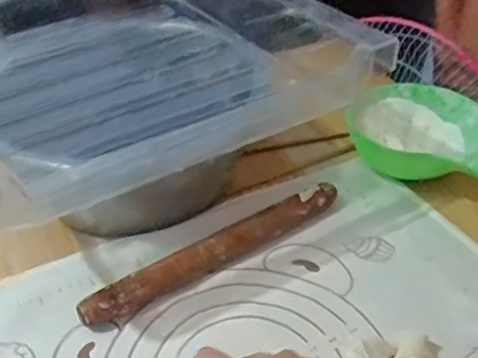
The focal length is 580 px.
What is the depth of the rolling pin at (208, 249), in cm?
54.0
